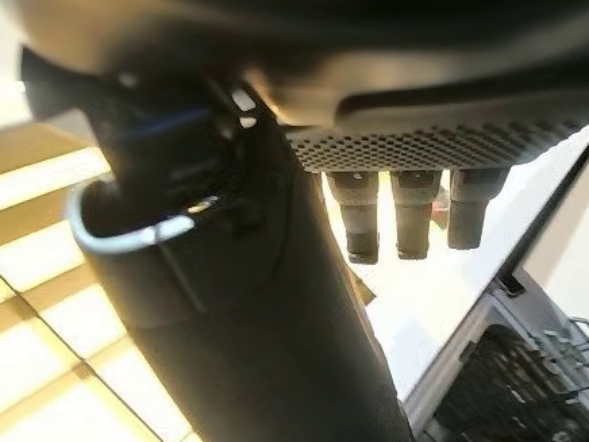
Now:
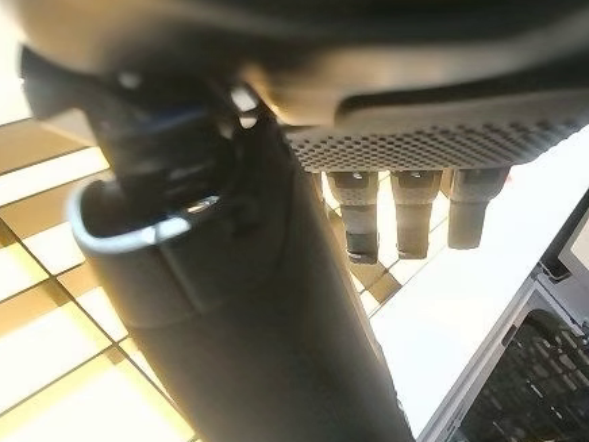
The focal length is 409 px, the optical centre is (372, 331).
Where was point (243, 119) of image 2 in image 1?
on the gripper
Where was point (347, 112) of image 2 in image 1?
on the gripper
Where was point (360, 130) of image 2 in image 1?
on the gripper
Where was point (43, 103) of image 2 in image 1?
on the gripper
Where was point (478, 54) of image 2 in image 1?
on the gripper
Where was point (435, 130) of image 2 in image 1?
on the gripper
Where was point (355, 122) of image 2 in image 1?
on the gripper
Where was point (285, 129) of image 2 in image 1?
on the gripper
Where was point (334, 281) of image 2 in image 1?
on the gripper
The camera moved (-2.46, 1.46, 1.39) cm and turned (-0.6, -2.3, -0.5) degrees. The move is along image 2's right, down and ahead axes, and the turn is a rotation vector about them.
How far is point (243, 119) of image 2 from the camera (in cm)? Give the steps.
Match in image 1: it moves with the camera, so can't triangulate
Depth by eye ≈ 5.6 cm
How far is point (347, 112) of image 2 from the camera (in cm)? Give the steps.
Match in image 1: it moves with the camera, so can't triangulate
Depth by eye ≈ 6.5 cm
